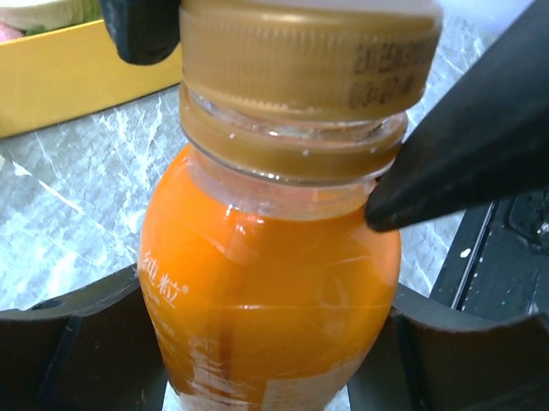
The real-world distance between the surface at column 87, row 235 and the surface at column 310, row 264 is approximately 317 millimetres.
The real-world distance between the surface at column 534, row 214 and the surface at column 468, row 37 is approximately 313 millimetres.
The real-world distance between the surface at column 81, row 105 and the surface at column 245, row 289 is approximately 373 millimetres.
